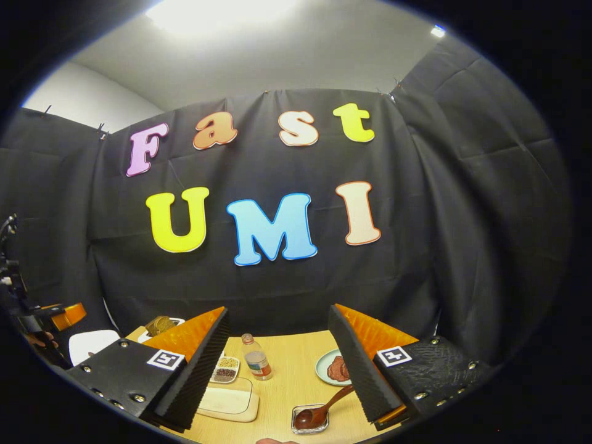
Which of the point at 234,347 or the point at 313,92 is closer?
the point at 234,347

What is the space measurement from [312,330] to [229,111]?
1341mm

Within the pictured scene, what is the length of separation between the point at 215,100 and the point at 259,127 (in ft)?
1.339

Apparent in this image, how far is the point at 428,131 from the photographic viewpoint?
780 millimetres

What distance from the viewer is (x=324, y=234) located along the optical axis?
850 millimetres

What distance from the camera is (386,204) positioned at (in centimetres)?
86.5

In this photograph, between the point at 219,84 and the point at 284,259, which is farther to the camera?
the point at 219,84

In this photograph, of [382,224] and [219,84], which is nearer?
[382,224]

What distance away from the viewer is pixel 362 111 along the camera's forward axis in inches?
36.84

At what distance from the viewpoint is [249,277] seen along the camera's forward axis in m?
0.820

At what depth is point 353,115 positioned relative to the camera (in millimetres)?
930

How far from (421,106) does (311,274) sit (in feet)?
3.936

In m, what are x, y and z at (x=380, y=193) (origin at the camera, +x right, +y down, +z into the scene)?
(0.398, -0.150, 0.875)

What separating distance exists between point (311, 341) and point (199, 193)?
86.5 cm

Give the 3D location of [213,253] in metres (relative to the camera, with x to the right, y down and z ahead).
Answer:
(-0.365, 0.161, 0.826)

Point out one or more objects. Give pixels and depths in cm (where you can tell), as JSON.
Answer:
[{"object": "wooden table", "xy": [282, 382]}, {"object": "small clear holder", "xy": [299, 428]}, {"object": "small bottle", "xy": [255, 357], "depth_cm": 40.9}, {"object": "cooker", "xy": [90, 342]}]

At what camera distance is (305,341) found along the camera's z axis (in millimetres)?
638

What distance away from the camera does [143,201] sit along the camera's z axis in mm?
808
